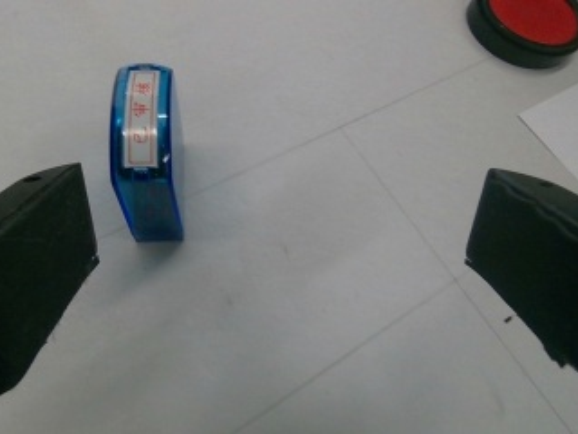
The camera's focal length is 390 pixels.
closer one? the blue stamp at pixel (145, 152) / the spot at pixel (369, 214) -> the blue stamp at pixel (145, 152)
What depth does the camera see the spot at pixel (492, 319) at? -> 17.6 centimeters
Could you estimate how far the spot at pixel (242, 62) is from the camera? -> 20.7 centimeters
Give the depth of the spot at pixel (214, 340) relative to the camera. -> 14.8 centimeters
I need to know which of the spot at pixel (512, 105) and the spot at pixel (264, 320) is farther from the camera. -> the spot at pixel (512, 105)
